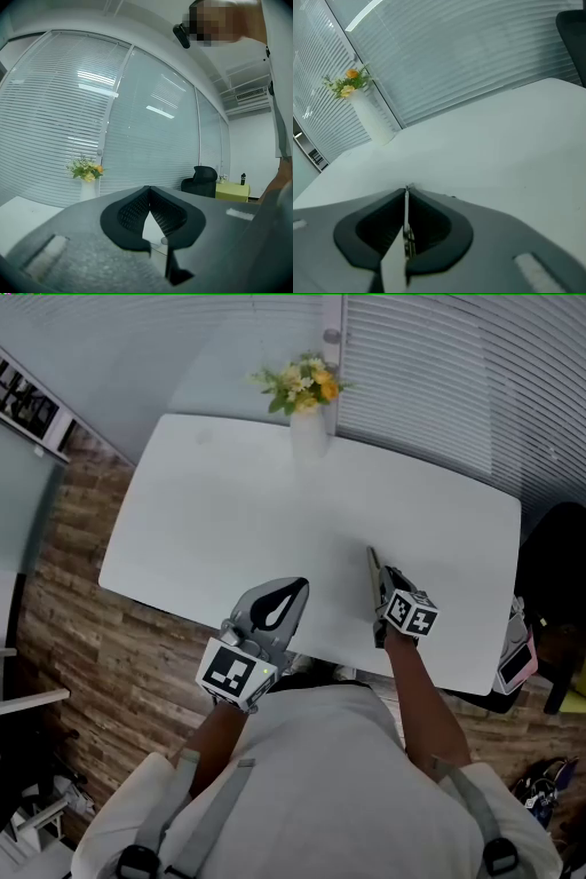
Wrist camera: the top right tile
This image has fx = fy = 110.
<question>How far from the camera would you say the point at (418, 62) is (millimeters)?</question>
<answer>Roughly 329 millimeters.</answer>
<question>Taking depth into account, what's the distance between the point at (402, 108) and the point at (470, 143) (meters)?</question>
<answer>0.335 meters</answer>
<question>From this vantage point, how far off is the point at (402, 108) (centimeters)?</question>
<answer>Around 44.2 centimeters.</answer>
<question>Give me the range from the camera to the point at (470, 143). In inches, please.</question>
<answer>Around 9.8 inches.</answer>
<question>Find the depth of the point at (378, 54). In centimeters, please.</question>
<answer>Its depth is about 30.1 centimeters.</answer>
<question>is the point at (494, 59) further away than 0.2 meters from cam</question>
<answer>yes</answer>
